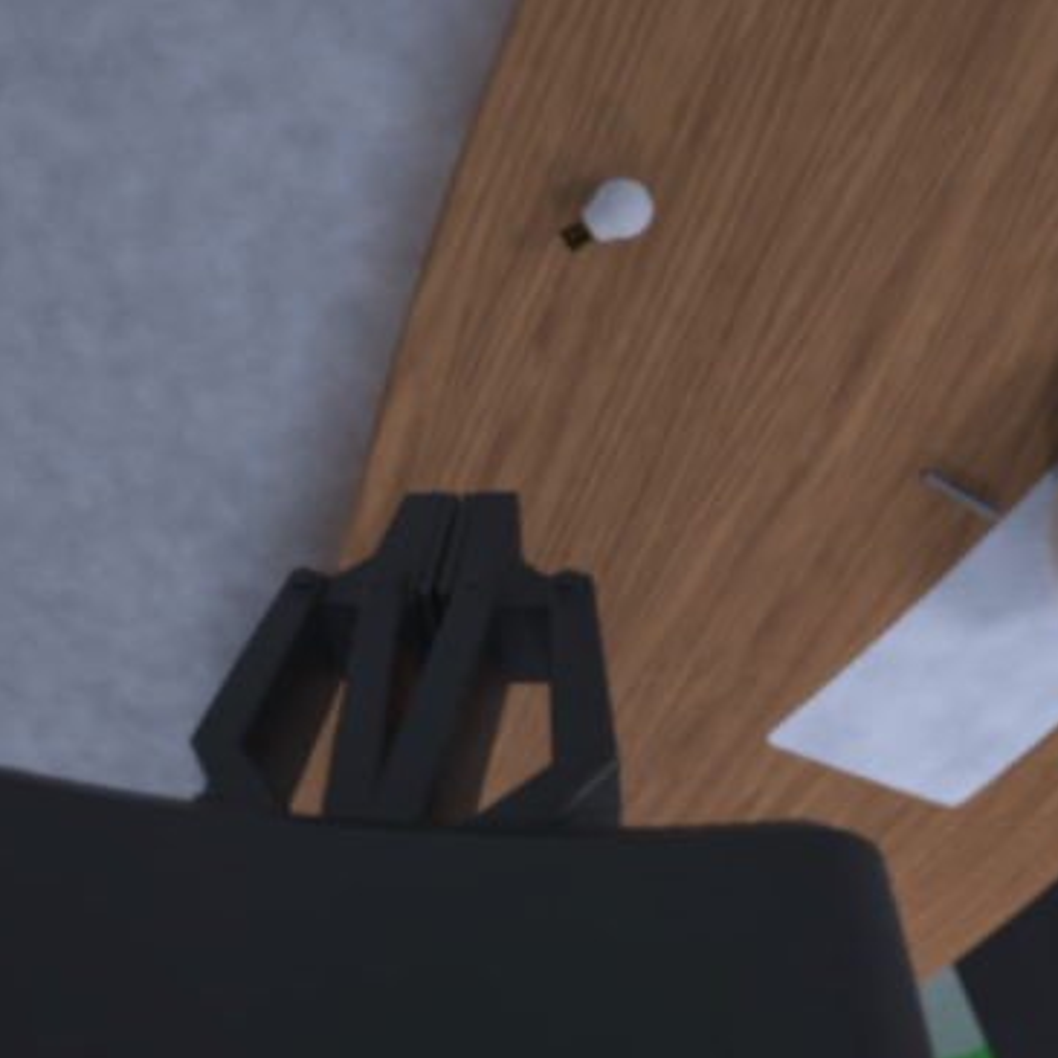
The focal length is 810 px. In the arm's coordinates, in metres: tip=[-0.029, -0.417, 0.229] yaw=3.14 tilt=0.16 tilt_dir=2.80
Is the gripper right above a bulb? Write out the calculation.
Bulb: at (610, 215)
Where the gripper would land: (464, 257)
Offset right in the image: about 0.055 m
Offset up in the image: about 0.019 m
Image right, in the arm's axes = (cos(yaw), sin(yaw)) = (cos(3.14), sin(3.14)) = (-1.000, 0.002)
Image up, in the arm's axes = (-sin(yaw), cos(yaw)) = (-0.002, -1.000)
Move = offset right * image right + offset up * image up = 0.055 * (-1.000, 0.002) + 0.019 * (-0.002, -1.000) = (-0.055, -0.019) m
Goal = tip + move = (-0.029, -0.417) + (-0.055, -0.019) = (-0.084, -0.436) m
Length of the move = sqrt((-0.055)^2 + (-0.019)^2) = 0.058 m
Lined up (within 0.02 m)? 0.058 >= 0.02, so no
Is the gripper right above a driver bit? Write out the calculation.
Driver bit: at (957, 494)
Where the gripper would land: (464, 257)
Offset right in the image: about 0.244 m
Offset up in the image: about -0.140 m
Image right, in the arm's axes = (cos(yaw), sin(yaw)) = (cos(3.14), sin(3.14)) = (-1.000, 0.002)
Image up, in the arm's axes = (-sin(yaw), cos(yaw)) = (-0.002, -1.000)
Move = offset right * image right + offset up * image up = 0.244 * (-1.000, 0.002) + (-0.140) * (-0.002, -1.000) = (-0.244, 0.140) m
Goal = tip + move = (-0.029, -0.417) + (-0.244, 0.140) = (-0.273, -0.277) m
Length of the move = sqrt((-0.244)^2 + 0.140^2) = 0.281 m
Lined up (within 0.02 m)? 0.281 >= 0.02, so no
